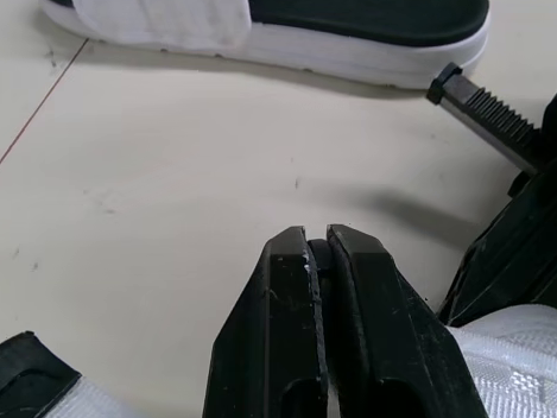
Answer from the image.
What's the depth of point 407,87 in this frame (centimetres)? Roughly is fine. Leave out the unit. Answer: 22
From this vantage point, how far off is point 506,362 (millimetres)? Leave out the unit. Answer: 90
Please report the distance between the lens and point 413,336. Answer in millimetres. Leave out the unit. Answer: 64
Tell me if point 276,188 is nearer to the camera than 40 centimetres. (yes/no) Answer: Yes
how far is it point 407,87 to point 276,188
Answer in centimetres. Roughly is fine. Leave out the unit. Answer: 9
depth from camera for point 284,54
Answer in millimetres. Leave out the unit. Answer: 230
